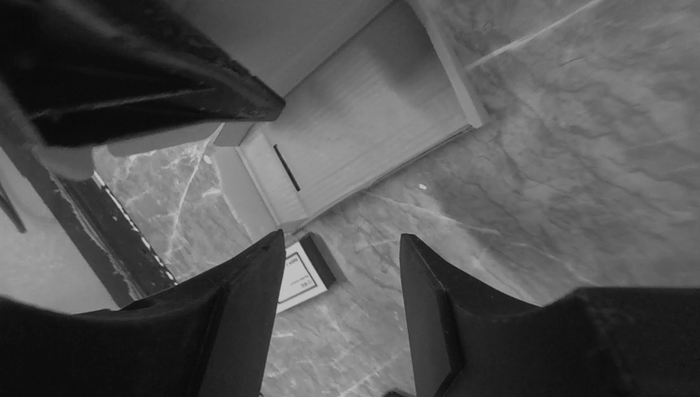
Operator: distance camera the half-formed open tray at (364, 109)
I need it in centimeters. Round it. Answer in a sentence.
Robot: The half-formed open tray at (364, 109) has a depth from the camera of 20 centimetres.
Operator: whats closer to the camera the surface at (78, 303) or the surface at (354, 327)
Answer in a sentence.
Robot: From the camera's viewpoint, the closer of the surface at (78, 303) and the surface at (354, 327) is the surface at (354, 327).
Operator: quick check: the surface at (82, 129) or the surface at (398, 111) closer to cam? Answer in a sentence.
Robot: In the depth comparison of the surface at (82, 129) and the surface at (398, 111), the closer one is the surface at (82, 129).
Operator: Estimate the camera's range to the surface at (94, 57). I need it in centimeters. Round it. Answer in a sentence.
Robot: The camera sees the surface at (94, 57) at a depth of 10 centimetres.
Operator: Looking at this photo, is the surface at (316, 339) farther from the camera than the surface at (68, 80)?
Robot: Yes.
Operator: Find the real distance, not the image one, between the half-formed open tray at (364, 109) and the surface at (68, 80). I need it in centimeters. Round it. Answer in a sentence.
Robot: In the real scene, the half-formed open tray at (364, 109) and the surface at (68, 80) are separated by 13 centimetres, point to point.
